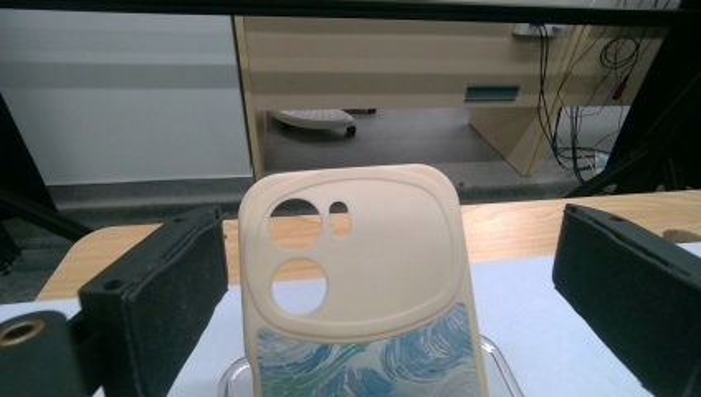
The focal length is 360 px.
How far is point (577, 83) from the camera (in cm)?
140.1
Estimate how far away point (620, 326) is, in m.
0.066
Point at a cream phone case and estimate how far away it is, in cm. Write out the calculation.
Location: (386, 343)
Edges: (241, 291), (471, 278)
Span in the image = √((471 − 241)² + (291 − 278)²) = 230 px
Actual span ≈ 8.2 cm
Distance from the camera = focal length × actual span ÷ span in the image = 360 × 8.2 ÷ 230 = 12.8 cm
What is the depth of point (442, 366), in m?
0.122
